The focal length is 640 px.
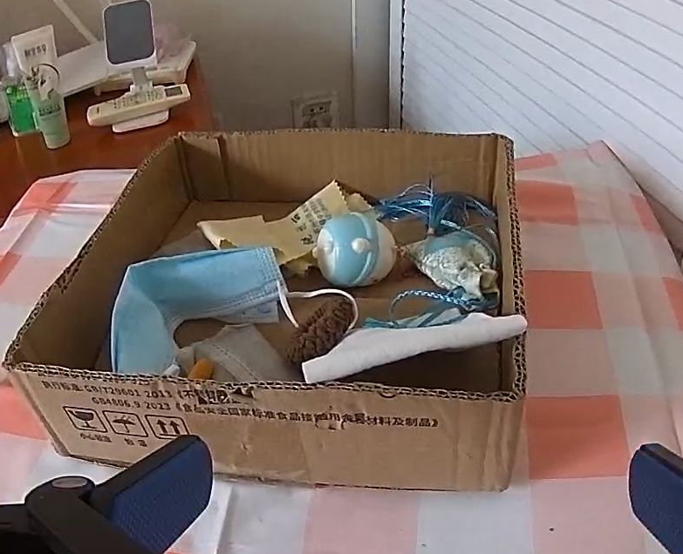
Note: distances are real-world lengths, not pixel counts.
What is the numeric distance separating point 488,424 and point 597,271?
0.211 metres

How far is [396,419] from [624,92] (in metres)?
0.410

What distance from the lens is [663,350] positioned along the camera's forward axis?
14.46 inches

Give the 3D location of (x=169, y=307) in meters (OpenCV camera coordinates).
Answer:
(-0.101, 0.017, 0.372)

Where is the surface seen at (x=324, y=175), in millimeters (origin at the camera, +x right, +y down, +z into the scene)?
(-14, -76, 486)

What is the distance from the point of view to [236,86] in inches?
42.55

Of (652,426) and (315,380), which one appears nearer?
(315,380)

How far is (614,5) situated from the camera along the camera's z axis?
50.4 centimetres

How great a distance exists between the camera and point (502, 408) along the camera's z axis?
0.257 metres

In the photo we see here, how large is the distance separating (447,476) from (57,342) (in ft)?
0.728

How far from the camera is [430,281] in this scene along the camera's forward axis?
16.25 inches

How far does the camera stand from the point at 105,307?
0.391 m

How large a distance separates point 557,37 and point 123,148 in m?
0.508

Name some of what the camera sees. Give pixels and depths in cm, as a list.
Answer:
- wooden nightstand (8, 168): 73.7 cm
- white cloth (419, 342): 26.8 cm
- cardboard box (289, 425): 28.4 cm
- blue face mask (182, 291): 37.1 cm
- brown scrunchie (322, 326): 36.4 cm
- round blue toy (357, 251): 38.5 cm

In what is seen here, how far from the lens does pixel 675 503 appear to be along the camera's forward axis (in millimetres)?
102

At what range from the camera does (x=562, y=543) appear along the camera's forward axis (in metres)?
0.279

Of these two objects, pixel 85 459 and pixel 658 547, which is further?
pixel 85 459

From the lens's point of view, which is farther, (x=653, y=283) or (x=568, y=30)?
(x=568, y=30)
